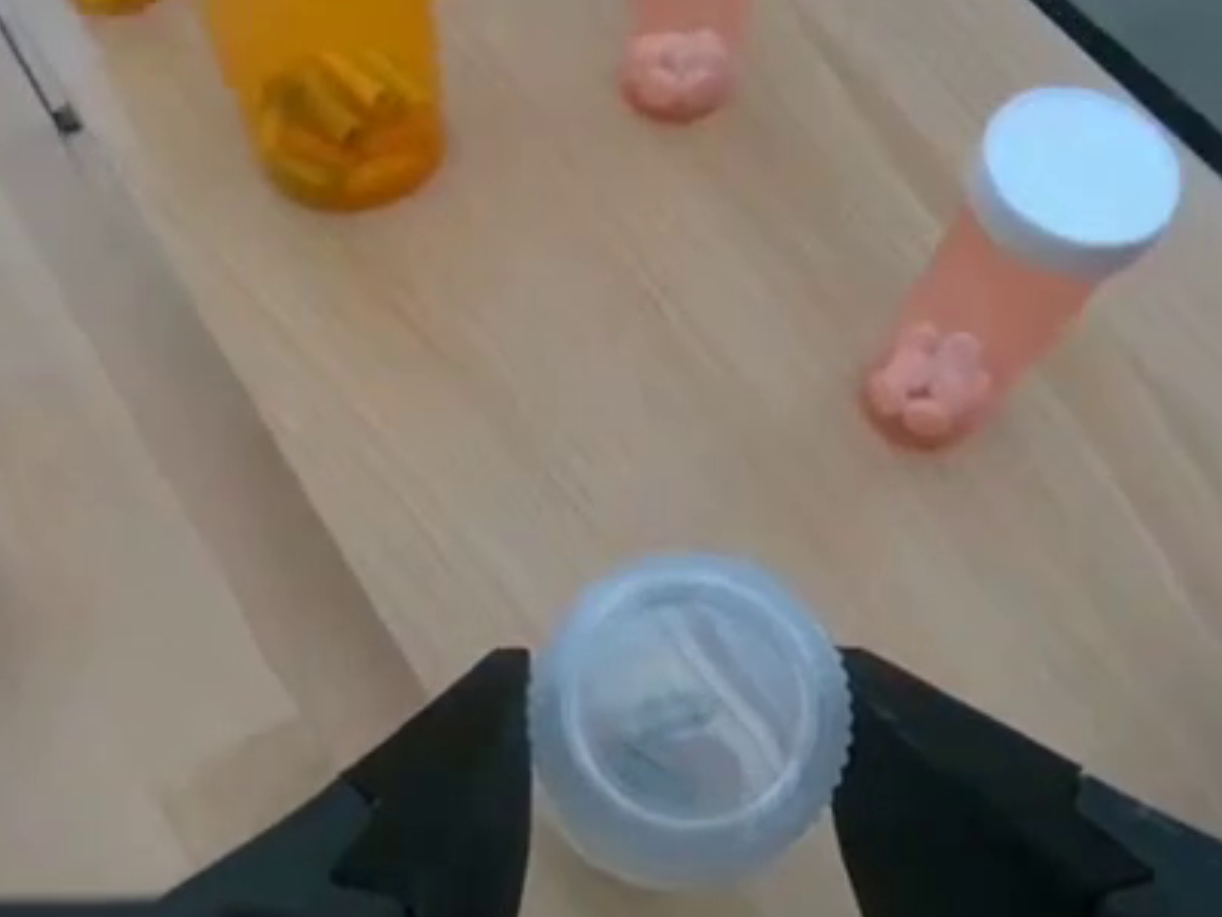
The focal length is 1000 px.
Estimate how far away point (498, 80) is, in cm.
20.9
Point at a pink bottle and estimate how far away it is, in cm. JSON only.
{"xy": [1077, 178], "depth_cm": 13.1}
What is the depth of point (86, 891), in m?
0.281
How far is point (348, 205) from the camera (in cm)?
19.4
